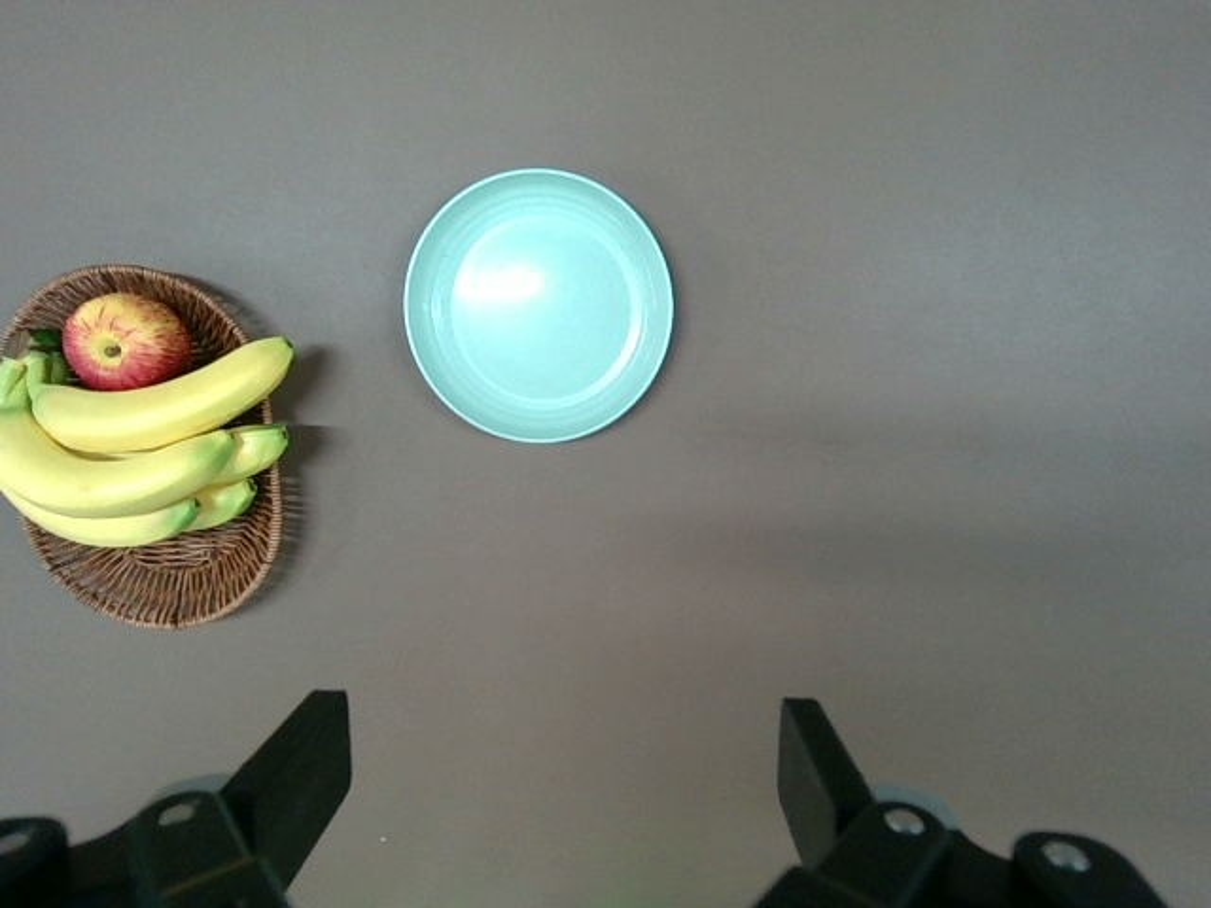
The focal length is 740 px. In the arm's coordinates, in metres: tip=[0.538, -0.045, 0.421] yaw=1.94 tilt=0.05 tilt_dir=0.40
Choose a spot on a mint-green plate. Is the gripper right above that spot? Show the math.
Mint-green plate: pixel (540, 305)
Going straight down, the gripper lands at: (598, 465)
Error right in the picture: about -0.042 m
Error up in the picture: about 0.125 m
Picture right, in the arm's axes = (cos(yaw), sin(yaw)) = (cos(1.94), sin(1.94)) = (-0.361, 0.933)
Picture up, in the arm's axes = (-sin(yaw), cos(yaw)) = (-0.933, -0.361)
Move = error right * picture right + error up * picture up = -0.042 * (-0.361, 0.933) + 0.125 * (-0.933, -0.361) = (-0.101, -0.084) m
Target = tip + move = (0.538, -0.045) + (-0.101, -0.084) = (0.437, -0.129) m
Distance to move = sqrt((-0.101)^2 + (-0.084)^2) = 0.131 m
Lined up (within 0.02 m)? 0.131 >= 0.02, so no
